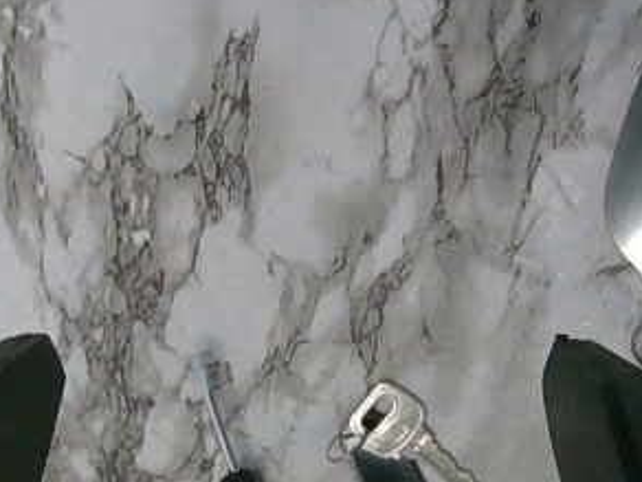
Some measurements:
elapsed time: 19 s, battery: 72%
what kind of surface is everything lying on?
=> it's a white and grey marble-patterned surface with dark brownish veins.
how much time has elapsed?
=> 19 seconds have elapsed.
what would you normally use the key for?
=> opening a lock
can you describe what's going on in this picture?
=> it's a close view looking down, with dark gripper fingers at the lower left and right. a silver key with something black attached sits near the bottom, next to a thin metal tool that looks like a small screwdriver. part of a shiny metal object pokes in from the right edge.
So how far away from us is the black-tagged key at x=399, y=469 in this picture?
=> 30 cm
How far from the camera would you say the surface at x=473, y=428 is?
=> 29 cm
